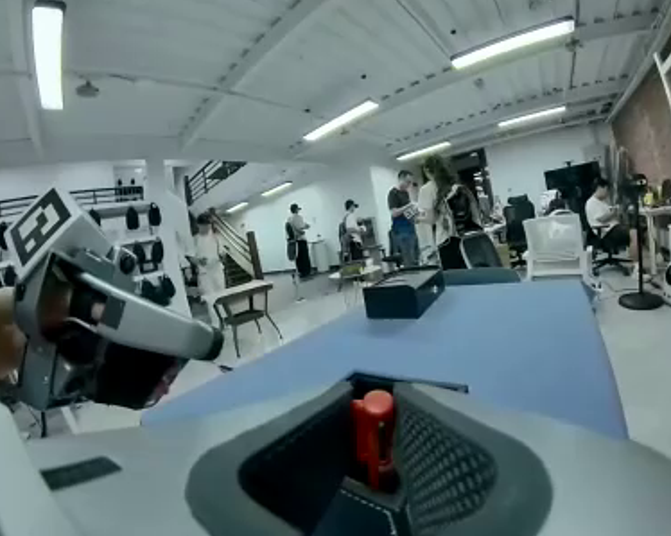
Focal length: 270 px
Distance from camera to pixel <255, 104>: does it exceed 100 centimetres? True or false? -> True
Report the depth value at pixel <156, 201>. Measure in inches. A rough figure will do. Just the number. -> 127
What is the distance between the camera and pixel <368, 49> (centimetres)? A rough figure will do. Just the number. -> 222
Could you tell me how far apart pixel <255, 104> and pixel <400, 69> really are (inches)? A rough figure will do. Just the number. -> 71
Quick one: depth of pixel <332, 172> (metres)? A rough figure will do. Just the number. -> 4.37
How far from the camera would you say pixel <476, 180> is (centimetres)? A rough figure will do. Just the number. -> 419
